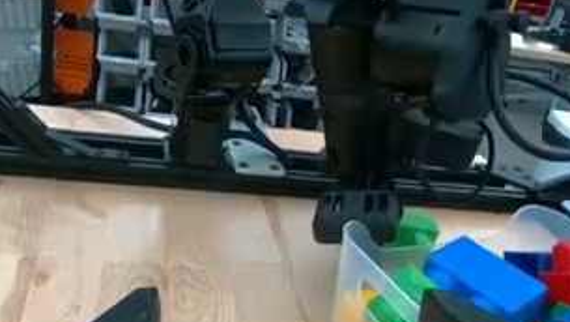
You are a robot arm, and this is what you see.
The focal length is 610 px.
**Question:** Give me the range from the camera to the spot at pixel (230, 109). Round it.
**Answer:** 22 in.

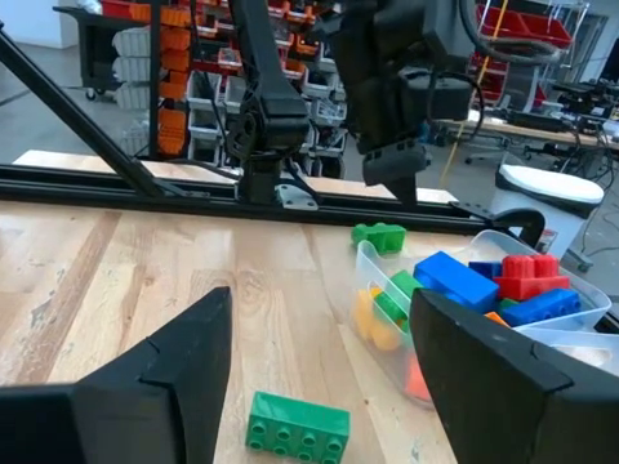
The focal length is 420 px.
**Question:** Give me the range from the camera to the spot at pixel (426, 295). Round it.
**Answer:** 4 in.

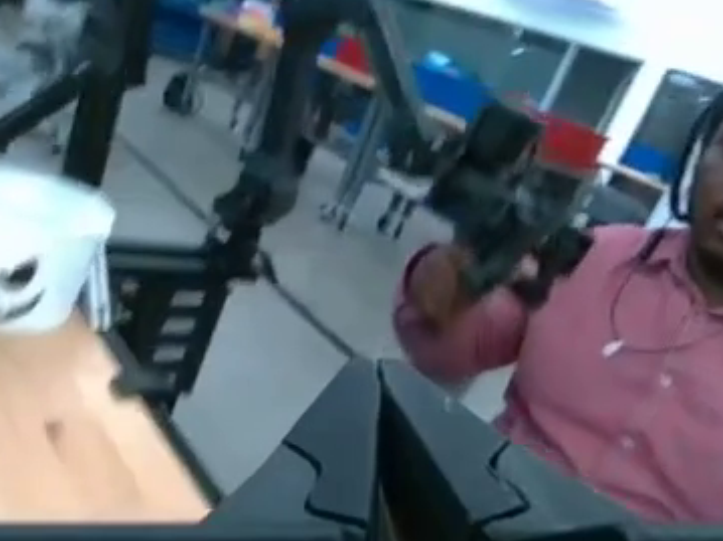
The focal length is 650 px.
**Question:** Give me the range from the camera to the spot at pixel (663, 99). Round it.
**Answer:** 141 in.

